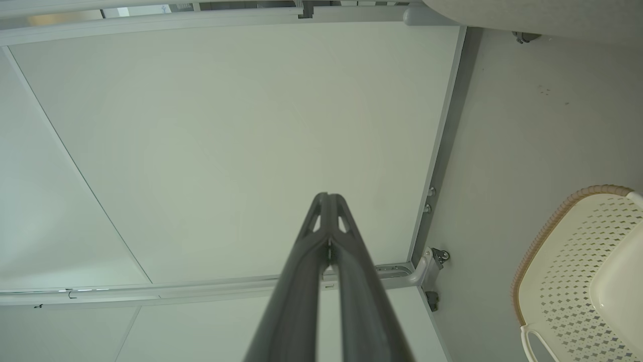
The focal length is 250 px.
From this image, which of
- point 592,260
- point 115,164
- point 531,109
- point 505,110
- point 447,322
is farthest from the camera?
point 447,322

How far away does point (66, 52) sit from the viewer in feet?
1.961

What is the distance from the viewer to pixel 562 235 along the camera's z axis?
361 millimetres

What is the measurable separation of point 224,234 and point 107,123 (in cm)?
51.9

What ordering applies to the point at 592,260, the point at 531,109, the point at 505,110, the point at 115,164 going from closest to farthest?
the point at 592,260
the point at 531,109
the point at 505,110
the point at 115,164

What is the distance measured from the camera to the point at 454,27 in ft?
2.084

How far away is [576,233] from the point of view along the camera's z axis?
0.356 metres

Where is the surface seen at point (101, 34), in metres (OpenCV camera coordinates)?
(-0.548, -0.366, 0.588)

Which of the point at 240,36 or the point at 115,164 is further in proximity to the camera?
the point at 115,164

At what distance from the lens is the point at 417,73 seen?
2.280 feet

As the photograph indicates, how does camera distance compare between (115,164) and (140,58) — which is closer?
(140,58)

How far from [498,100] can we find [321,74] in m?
0.469

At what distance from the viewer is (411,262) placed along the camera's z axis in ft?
3.714

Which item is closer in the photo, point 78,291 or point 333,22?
point 333,22

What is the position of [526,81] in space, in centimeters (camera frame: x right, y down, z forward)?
(46.4, -22.3, 53.8)

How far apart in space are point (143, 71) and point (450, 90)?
86.2 centimetres

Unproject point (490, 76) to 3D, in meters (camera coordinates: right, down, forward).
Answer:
(0.454, -0.279, 0.645)

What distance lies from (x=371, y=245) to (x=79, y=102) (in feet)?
3.595

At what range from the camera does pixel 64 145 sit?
721 millimetres

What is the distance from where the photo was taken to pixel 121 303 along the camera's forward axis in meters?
1.019

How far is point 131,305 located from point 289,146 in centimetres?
97.0

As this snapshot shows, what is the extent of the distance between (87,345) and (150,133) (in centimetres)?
86.9

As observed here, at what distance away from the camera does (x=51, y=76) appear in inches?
24.46
